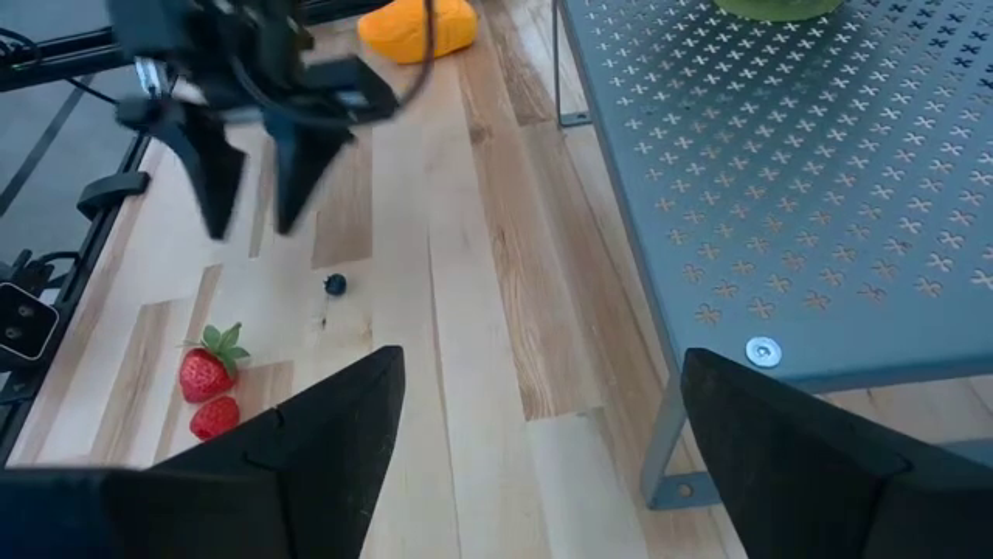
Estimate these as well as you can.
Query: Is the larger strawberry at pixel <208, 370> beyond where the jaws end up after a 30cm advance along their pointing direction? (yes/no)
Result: No.
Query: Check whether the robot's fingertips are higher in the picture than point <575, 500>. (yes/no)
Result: Yes.
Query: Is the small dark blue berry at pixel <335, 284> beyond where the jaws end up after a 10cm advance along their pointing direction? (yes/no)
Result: Yes.
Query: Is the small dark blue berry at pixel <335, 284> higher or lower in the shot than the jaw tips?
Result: Higher.
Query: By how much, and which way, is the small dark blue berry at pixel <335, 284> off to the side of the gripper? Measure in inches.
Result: left 5.0
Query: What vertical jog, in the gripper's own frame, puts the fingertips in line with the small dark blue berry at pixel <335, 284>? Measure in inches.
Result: down 2.8
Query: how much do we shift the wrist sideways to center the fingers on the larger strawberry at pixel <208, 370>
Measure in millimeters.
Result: left 186
